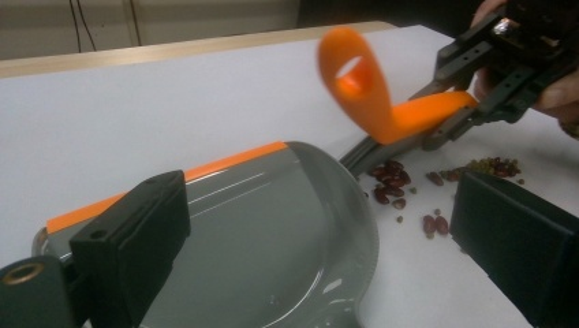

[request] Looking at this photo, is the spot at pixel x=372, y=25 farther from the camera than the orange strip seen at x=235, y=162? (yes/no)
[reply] yes
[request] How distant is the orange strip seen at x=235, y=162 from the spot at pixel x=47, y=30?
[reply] 1268 millimetres
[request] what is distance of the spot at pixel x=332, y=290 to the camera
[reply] 165 millimetres
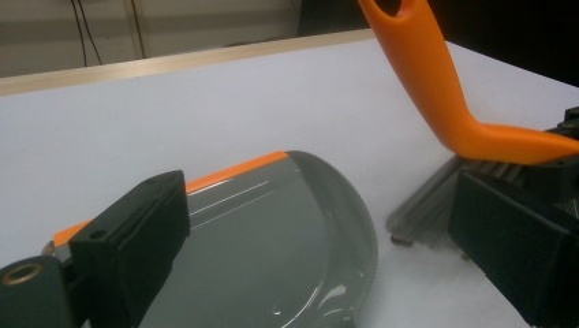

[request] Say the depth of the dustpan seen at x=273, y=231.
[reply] 203 millimetres
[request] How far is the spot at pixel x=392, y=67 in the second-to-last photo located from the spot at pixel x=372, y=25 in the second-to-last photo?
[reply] 287 millimetres
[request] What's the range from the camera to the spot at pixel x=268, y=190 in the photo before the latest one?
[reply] 220 millimetres
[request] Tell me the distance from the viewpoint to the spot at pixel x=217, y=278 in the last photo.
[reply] 173 millimetres
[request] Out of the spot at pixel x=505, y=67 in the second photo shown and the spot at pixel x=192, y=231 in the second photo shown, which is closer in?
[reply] the spot at pixel x=192, y=231 in the second photo shown
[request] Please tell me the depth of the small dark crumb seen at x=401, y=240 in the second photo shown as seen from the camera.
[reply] 211 millimetres
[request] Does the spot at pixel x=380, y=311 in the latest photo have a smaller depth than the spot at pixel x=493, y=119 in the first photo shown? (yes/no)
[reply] yes
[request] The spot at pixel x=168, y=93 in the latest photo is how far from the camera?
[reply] 334 millimetres
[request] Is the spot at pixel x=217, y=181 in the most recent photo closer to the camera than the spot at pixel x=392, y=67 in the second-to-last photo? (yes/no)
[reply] yes
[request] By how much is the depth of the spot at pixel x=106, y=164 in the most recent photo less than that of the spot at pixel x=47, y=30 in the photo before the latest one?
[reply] 825 millimetres
